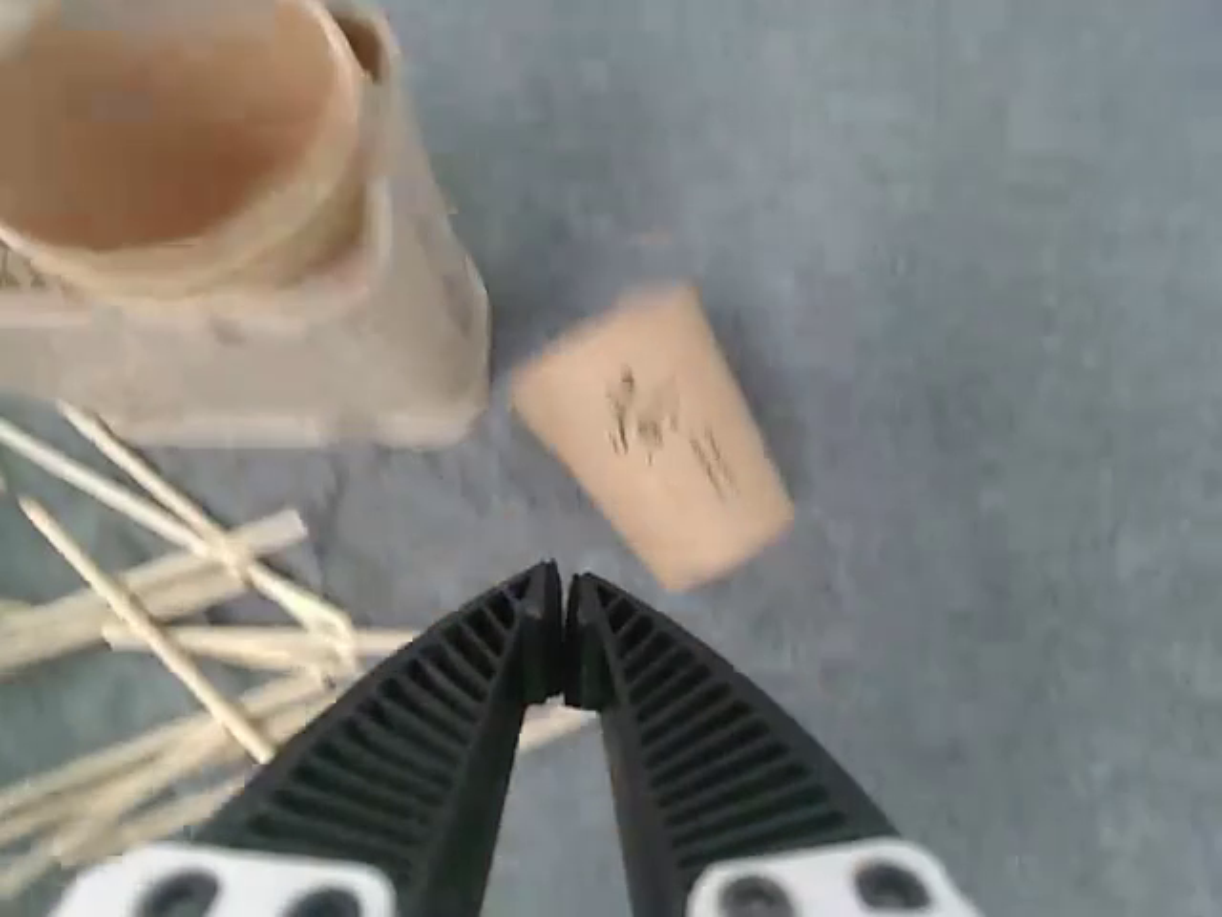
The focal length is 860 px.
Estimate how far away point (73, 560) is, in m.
0.321
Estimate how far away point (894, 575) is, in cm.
32.3
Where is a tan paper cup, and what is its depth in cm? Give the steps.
Pixel: (634, 400)
Edges: (588, 323), (743, 560)
Apparent size = sqrt((743 - 588)^2 + (560 - 323)^2) = 283 px
True size: about 8.9 cm
Distance from the camera = focal length * true size / apparent size = 860 * 8.9 / 283 = 27.0 cm
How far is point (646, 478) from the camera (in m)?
0.270
